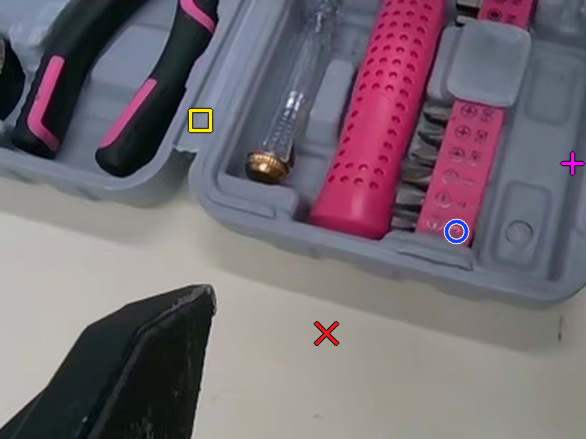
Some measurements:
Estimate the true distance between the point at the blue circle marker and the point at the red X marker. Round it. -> 5 cm
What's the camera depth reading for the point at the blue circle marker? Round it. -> 18 cm
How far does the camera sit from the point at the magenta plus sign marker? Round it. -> 19 cm
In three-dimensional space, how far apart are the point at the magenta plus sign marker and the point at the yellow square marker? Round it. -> 12 cm
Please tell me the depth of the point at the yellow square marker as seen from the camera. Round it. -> 21 cm
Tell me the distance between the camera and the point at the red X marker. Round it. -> 19 cm
